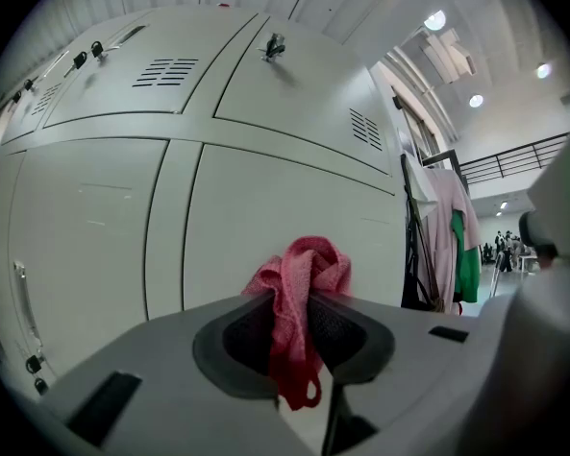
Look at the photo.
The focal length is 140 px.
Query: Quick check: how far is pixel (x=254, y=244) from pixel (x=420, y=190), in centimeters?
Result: 88.9 centimeters
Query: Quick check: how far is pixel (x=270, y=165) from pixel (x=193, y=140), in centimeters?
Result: 7.3 centimeters
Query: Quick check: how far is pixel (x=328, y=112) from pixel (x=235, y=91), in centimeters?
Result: 12.0 centimeters
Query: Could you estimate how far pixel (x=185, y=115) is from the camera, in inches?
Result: 3.9 inches
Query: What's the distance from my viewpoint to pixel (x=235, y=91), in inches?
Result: 4.5 inches
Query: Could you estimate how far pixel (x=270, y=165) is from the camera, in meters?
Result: 0.125 meters
